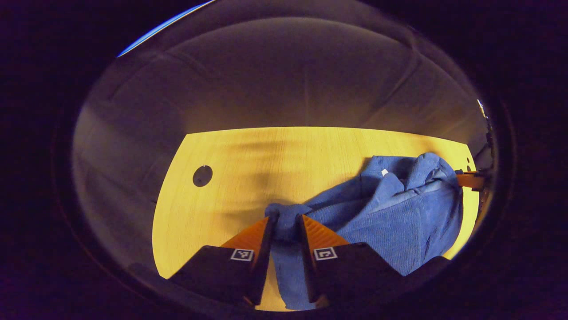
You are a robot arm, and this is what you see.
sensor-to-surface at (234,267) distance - 0.05 m
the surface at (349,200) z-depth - 0.16 m
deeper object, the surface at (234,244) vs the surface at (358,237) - the surface at (358,237)
